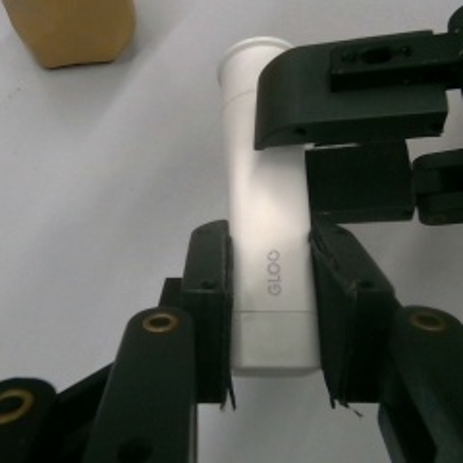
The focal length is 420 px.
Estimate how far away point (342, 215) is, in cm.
10.6
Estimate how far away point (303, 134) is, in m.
0.08
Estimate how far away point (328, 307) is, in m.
0.08
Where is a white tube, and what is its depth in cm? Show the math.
Position in the image: (272, 286)
Opposite edges: (230, 207), (307, 204)
Size in pixels = √((307 − 230)² + (207 − 204)²) = 77 px
Real size ≈ 1.6 cm
Distance = focal length × real size ÷ size in pixels = 420 × 1.6 ÷ 77 = 8.7 cm
